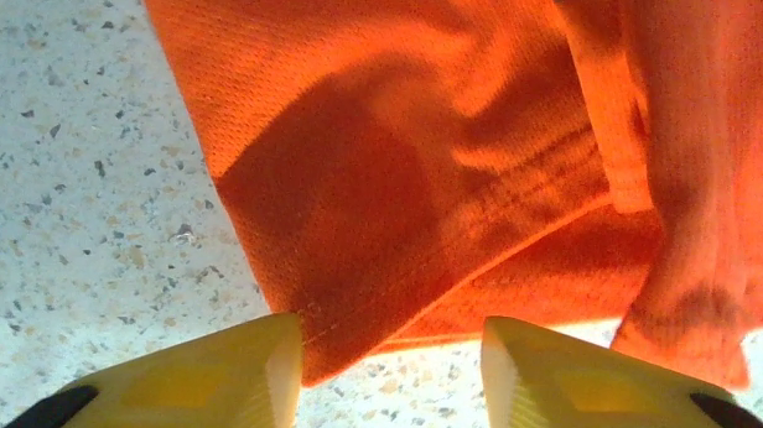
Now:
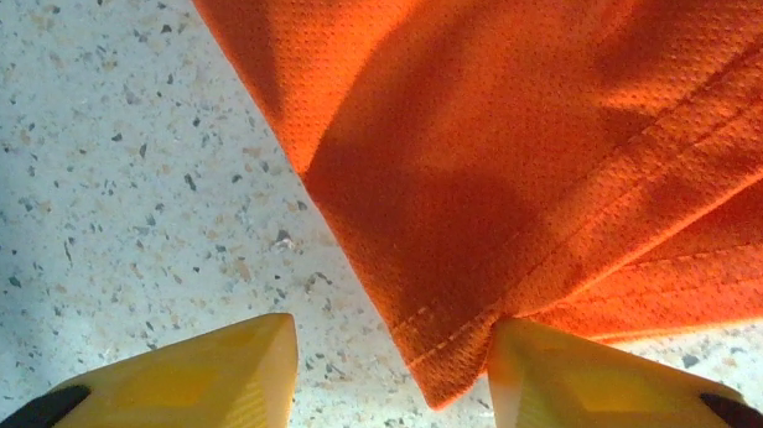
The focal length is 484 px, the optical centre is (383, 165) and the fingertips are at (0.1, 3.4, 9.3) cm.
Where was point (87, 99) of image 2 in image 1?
[1, 71]
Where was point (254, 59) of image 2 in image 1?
[197, 73]
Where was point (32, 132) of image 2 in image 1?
out of view
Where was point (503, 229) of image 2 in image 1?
[382, 246]
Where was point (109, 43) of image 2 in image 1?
[42, 24]
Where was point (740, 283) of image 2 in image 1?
[538, 301]
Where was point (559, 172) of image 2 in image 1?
[428, 207]
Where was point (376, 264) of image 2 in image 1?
[276, 264]
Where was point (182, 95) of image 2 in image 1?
[110, 88]
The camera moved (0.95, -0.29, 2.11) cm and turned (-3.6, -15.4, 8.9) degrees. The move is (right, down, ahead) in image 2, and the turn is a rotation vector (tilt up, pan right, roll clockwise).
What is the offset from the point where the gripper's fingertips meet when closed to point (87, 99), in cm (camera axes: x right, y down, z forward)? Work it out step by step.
Match in image 1: (1, 71)
Lens distortion: small
Without the rotation = (1, 71) rotated by (3.6, 15.4, -8.9) degrees = (166, 99)
Disparity in x = 166 − 87 = 79 px
Pixels from centre = 166 − 383 = -217 px
Depth = (focal length × move right − pixels from centre × move ahead) ÷ disparity = (484 × 0.95 − (-217) × 2.11) ÷ 79 = (459.8 − (-457.87)) ÷ 79 = 917.67 ÷ 79 = 11.6 cm
Right of the camera = (x − centre x) × depth ÷ focal length = (87 − 383) × 11.6 ÷ 484 = -7.1 cm
Down from the camera = (y − centre y) × depth ÷ focal length = (99 − 165) × 11.6 ÷ 484 = -1.6 cm
Offset = (right, down, depth) − fingertips = (-7.1, -1.6, 11.6) − (0.1, 3.4, 9.3) = (-7.2, -5.0, 2.3) cm
Between the fingers? no
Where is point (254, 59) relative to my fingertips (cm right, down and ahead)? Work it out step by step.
Match in image 1: (197, 73)
Lens distortion: small
Without the rotation = (197, 73) rotated by (3.6, 15.4, -8.9) degrees = (320, 67)
Disparity in x = 320 − 254 = 66 px
Pixels from centre = 320 − 383 = -63 px
Depth = (focal length × move right − pixels from centre × move ahead) ÷ disparity = (484 × 0.95 − (-63) × 2.11) ÷ 66 = (459.8 − (-132.93)) ÷ 66 = 592.73 ÷ 66 = 9.0 cm
Right of the camera = (x − centre x) × depth ÷ focal length = (254 − 383) × 9.0 ÷ 484 = -2.4 cm
Down from the camera = (y − centre y) × depth ÷ focal length = (59 − 165) × 9.0 ÷ 484 = -2.0 cm
Offset = (right, down, depth) − fingertips = (-2.4, -2.0, 9.0) − (0.1, 3.4, 9.3) = (-2.5, -5.4, -0.3) cm
Between the fingers? no
